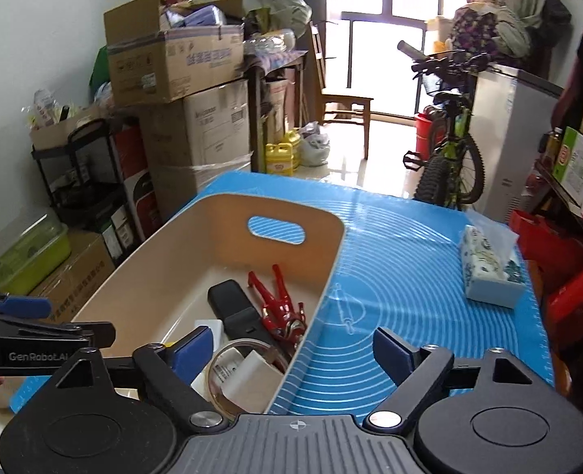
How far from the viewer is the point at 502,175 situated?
120.7 centimetres

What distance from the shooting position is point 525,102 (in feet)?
3.16

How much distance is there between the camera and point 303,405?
280 millimetres

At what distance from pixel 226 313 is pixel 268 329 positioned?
6.6 cm

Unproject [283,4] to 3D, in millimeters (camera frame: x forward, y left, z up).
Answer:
(1452, 59, 1428)

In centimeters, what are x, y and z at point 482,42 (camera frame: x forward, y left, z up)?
(135.8, -119.3, 128.0)

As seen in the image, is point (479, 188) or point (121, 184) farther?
point (479, 188)

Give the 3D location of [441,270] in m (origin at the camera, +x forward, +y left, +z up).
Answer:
(0.446, -0.243, -0.050)

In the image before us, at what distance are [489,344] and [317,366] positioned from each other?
0.775 feet

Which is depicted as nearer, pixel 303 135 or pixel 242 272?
pixel 242 272

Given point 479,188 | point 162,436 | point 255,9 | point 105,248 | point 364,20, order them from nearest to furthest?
point 162,436 < point 105,248 < point 479,188 < point 255,9 < point 364,20

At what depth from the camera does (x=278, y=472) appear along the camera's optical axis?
0.133ft

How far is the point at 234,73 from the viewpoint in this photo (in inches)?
42.37

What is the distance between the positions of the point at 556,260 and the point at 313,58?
1.76m

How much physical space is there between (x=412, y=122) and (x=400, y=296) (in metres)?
2.96

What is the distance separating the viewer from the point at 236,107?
114.8 centimetres

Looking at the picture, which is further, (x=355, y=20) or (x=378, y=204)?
(x=355, y=20)

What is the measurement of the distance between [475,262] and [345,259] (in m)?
0.20

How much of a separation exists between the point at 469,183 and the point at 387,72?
1.92 meters

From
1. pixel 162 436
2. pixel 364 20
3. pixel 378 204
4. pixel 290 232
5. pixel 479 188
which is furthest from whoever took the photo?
pixel 364 20

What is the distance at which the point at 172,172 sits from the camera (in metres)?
1.06

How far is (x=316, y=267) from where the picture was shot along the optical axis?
1.300 feet

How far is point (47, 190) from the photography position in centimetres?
93.5
